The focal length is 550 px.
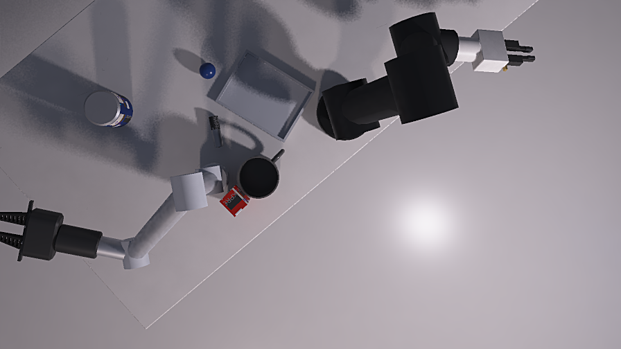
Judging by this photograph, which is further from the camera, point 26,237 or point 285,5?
point 285,5

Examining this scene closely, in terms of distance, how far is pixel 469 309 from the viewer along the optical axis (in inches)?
82.69

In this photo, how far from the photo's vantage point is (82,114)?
4.018 feet

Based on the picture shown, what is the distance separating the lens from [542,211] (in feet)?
6.881

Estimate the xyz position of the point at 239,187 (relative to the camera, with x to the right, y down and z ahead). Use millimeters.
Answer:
(-151, 27, 1159)

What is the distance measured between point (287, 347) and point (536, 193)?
1115 mm

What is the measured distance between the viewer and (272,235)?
203.5cm

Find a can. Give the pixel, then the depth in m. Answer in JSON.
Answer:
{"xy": [107, 109], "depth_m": 1.120}

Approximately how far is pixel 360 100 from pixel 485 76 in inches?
47.11

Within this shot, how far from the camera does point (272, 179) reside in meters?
1.256

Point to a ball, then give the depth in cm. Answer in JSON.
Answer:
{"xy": [207, 70], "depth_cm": 120.1}

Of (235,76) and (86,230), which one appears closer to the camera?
(86,230)

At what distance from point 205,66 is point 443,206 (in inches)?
46.96

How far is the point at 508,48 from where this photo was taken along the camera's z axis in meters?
1.161

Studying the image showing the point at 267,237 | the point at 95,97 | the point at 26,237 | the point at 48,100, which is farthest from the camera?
the point at 267,237

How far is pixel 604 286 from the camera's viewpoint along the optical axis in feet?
6.990

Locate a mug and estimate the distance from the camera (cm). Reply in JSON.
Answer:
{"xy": [259, 176], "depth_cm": 125.4}

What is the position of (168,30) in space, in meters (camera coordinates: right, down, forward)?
(-0.318, -0.323, 1.227)

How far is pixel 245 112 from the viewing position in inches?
49.01

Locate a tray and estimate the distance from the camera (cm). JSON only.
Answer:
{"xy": [265, 95], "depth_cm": 124.6}

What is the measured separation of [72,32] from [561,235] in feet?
5.999
